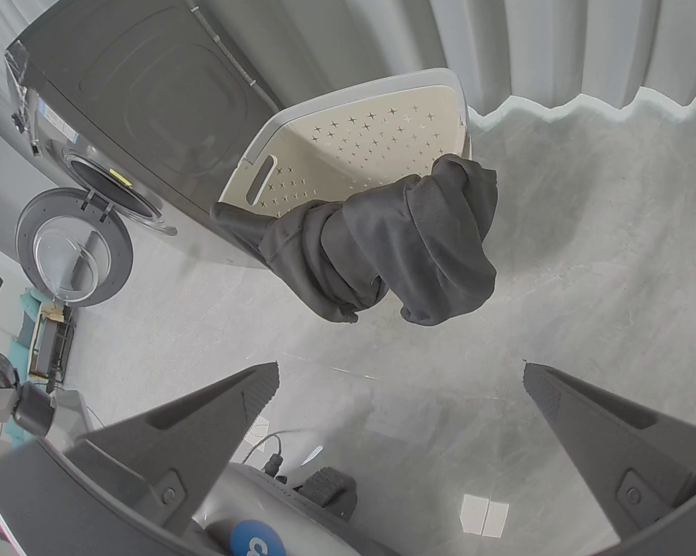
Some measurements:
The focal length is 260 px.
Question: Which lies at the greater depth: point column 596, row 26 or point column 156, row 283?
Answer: Point column 156, row 283.

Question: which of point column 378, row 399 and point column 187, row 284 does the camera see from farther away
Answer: Point column 187, row 284.

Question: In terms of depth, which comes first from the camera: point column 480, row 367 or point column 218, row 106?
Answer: Point column 480, row 367.

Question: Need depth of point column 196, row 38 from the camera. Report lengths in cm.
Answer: 44.2 centimetres.

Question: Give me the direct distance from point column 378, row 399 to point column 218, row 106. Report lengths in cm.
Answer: 77.2 centimetres.

